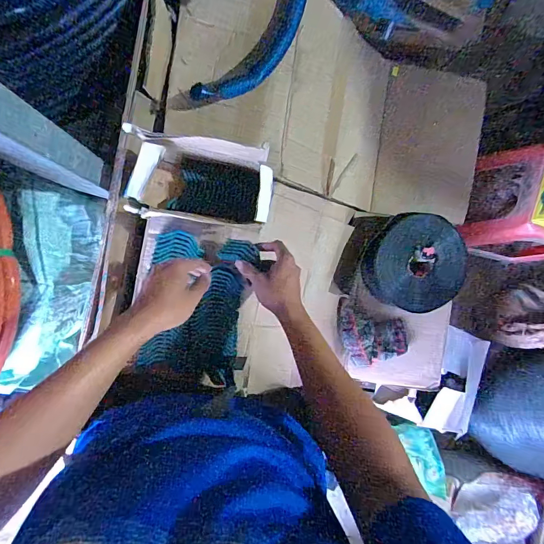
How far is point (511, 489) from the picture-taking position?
1300 millimetres

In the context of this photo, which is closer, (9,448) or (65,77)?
(9,448)

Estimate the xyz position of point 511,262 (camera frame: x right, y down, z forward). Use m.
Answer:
(0.833, -0.033, 1.286)

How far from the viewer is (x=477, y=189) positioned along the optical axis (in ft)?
4.084

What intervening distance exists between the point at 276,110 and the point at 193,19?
7.97 inches

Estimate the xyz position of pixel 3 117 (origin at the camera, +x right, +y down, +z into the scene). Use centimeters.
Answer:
(-23.4, -13.5, 32.3)

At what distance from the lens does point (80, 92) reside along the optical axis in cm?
60.4

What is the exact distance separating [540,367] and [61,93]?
1.491m

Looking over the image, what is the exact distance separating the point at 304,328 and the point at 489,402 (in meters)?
1.259

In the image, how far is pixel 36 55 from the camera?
515 mm

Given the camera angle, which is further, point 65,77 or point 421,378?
point 421,378

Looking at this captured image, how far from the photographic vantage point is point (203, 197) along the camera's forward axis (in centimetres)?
60.3

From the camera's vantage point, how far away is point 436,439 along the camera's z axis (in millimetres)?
1252

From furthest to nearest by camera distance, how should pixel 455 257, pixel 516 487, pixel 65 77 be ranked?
pixel 516 487, pixel 455 257, pixel 65 77

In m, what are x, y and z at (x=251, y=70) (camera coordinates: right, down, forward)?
(-0.033, -0.324, 0.595)

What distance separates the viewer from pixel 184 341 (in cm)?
62.9

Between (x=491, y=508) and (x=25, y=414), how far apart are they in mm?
1550

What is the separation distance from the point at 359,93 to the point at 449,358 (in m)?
0.857

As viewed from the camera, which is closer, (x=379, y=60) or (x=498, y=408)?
(x=379, y=60)

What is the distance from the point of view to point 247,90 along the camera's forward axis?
0.592 meters

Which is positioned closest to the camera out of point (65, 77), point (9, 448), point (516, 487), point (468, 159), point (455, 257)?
point (9, 448)

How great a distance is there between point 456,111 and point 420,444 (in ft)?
3.439

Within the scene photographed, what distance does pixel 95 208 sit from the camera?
25.99 inches
